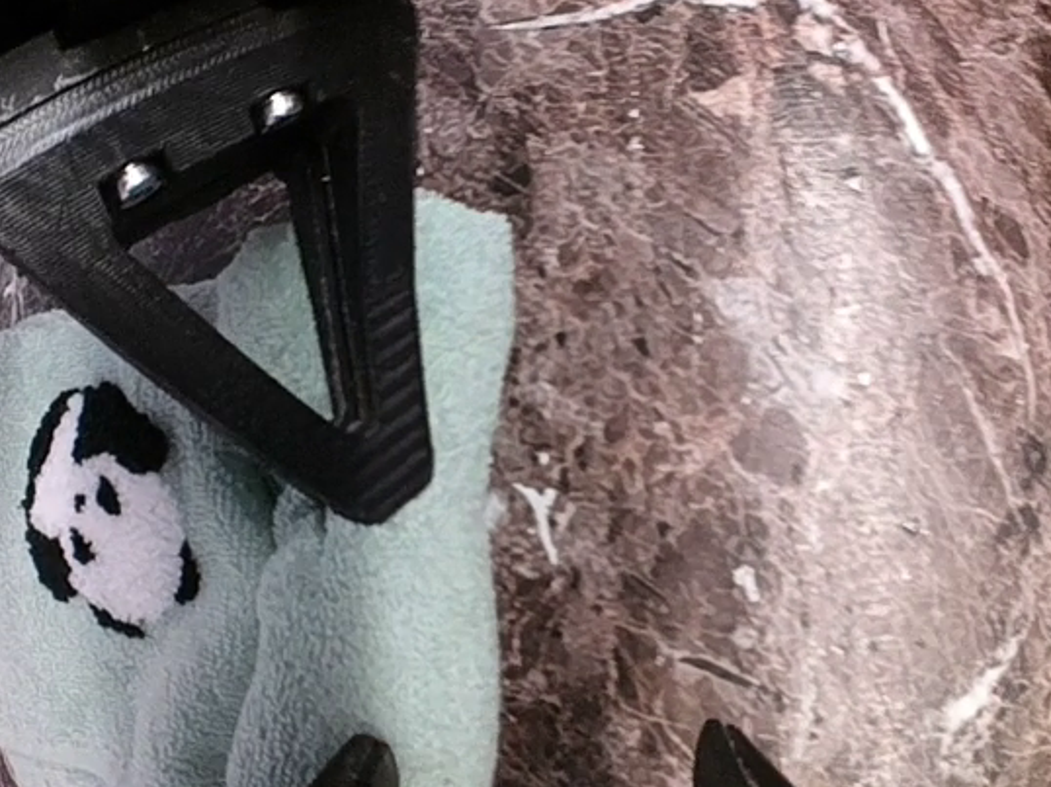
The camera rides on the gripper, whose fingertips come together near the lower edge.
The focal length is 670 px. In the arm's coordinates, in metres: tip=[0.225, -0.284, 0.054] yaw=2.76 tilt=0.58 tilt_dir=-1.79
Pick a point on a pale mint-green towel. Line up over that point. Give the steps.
Pale mint-green towel: at (333, 629)
Spot straight below the gripper: (566, 693)
Offset right in the image ≈ -0.033 m
Offset up in the image ≈ 0.020 m
Image right, in the arm's axes = (cos(yaw), sin(yaw)) = (cos(2.76), sin(2.76)) = (-0.928, 0.372)
Image up, in the arm's axes = (-sin(yaw), cos(yaw)) = (-0.372, -0.928)
Move = offset right · image right + offset up · image up = -0.033 · (-0.928, 0.372) + 0.020 · (-0.372, -0.928) = (0.023, -0.031) m
Target = tip + move = (0.225, -0.284) + (0.023, -0.031) = (0.248, -0.315) m
Distance to move = √(0.023² + (-0.031)²) = 0.039 m
Lined up before the move (within 0.02 m)? 0.039 ≥ 0.02, so no
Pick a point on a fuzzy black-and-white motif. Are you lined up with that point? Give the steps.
Fuzzy black-and-white motif: at (106, 538)
Spot straight below the gripper: (566, 693)
Offset right in the image ≈ -0.098 m
Offset up in the image ≈ 0.032 m
Image right, in the arm's axes = (cos(yaw), sin(yaw)) = (cos(2.76), sin(2.76)) = (-0.928, 0.372)
Image up, in the arm's axes = (-sin(yaw), cos(yaw)) = (-0.372, -0.928)
Move = offset right · image right + offset up · image up = -0.098 · (-0.928, 0.372) + 0.032 · (-0.372, -0.928) = (0.079, -0.066) m
Target = tip + move = (0.225, -0.284) + (0.079, -0.066) = (0.304, -0.350) m
Distance to move = √(0.079² + (-0.066)²) = 0.103 m
Lined up (within 0.02 m)? 0.103 ≥ 0.02, so no
